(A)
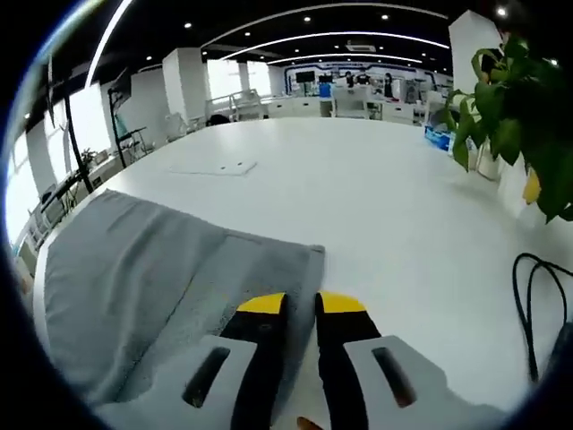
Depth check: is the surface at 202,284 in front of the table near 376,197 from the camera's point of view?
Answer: yes
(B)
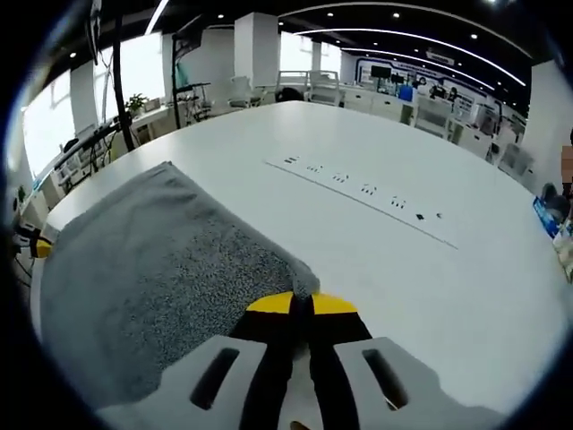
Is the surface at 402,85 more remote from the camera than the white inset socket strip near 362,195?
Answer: yes
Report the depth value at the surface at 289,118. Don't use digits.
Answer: fifty-three centimetres
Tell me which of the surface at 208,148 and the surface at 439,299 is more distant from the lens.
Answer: the surface at 208,148
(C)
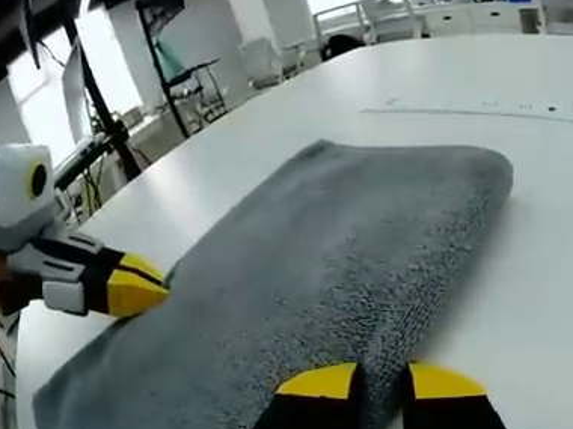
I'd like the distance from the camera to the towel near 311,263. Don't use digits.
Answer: seventeen centimetres
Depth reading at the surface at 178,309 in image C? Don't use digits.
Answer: nineteen centimetres
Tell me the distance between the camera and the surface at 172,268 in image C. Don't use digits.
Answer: twenty-four centimetres
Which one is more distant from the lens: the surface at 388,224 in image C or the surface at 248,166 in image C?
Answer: the surface at 248,166 in image C
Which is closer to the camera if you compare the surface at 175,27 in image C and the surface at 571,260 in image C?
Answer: the surface at 571,260 in image C
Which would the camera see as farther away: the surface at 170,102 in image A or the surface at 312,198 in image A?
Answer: the surface at 170,102 in image A
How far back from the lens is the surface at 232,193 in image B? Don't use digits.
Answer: twenty-two centimetres
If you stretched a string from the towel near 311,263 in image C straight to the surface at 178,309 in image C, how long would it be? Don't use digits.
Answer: nine centimetres
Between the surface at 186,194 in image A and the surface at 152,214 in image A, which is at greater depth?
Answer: the surface at 186,194 in image A
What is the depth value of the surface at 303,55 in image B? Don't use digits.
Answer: four hundred twenty-eight centimetres
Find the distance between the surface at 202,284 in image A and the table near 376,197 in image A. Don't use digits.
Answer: twenty-one centimetres
